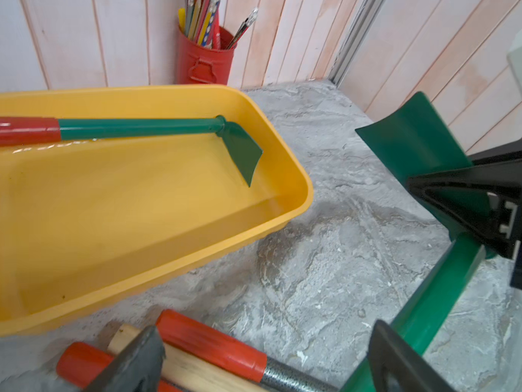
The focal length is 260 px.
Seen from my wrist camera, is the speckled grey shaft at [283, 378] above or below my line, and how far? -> down by 17.3 centimetres
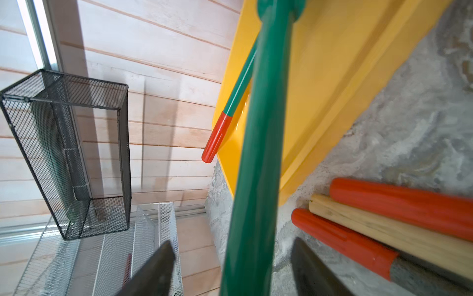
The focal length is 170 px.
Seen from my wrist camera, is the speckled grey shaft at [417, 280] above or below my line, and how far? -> down by 5.3 centimetres
